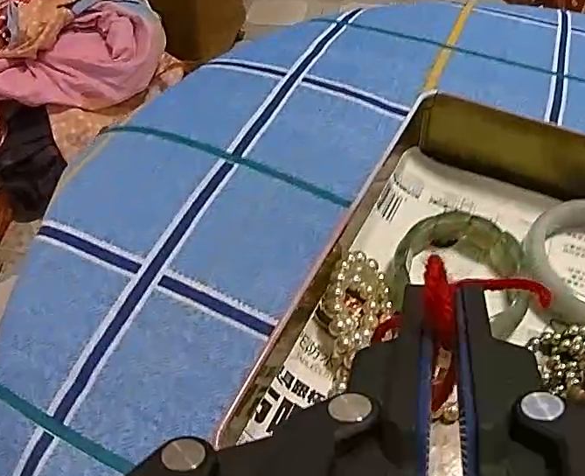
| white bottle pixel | no white bottle visible |
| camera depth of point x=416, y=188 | 10 in |
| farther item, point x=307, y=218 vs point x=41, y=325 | point x=307, y=218 |
